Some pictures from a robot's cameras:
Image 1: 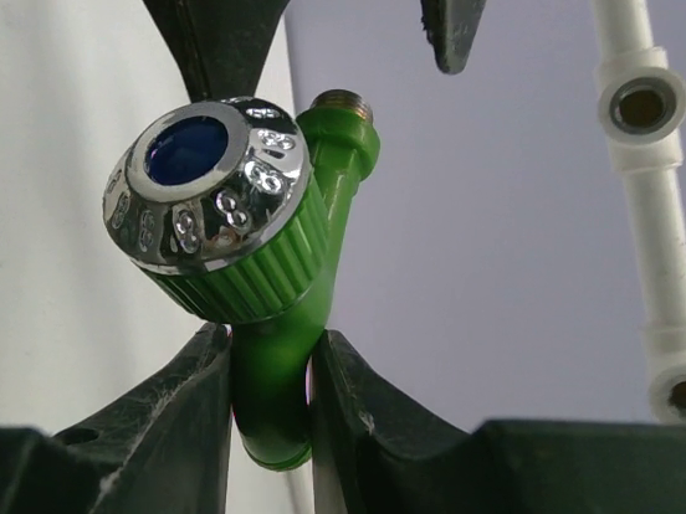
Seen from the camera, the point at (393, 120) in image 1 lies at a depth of 78.7cm.
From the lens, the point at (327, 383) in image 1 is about 10.4cm away.
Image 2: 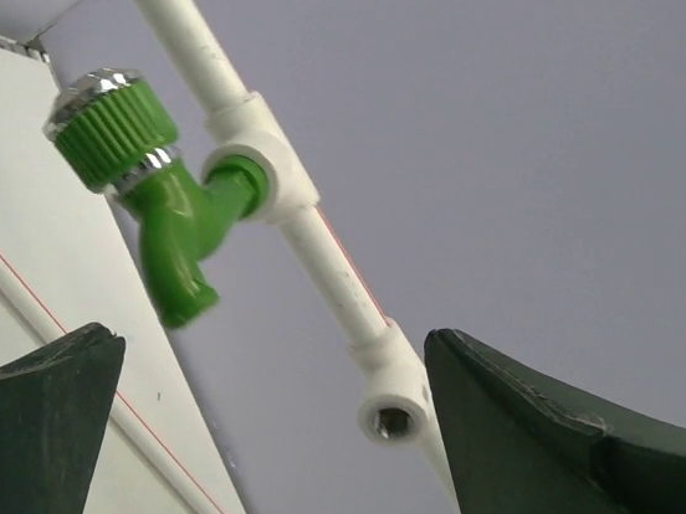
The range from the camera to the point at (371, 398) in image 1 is 9.1cm.
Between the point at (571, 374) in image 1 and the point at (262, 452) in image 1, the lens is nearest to the point at (262, 452) in image 1.
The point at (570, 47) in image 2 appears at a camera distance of 60.0cm.
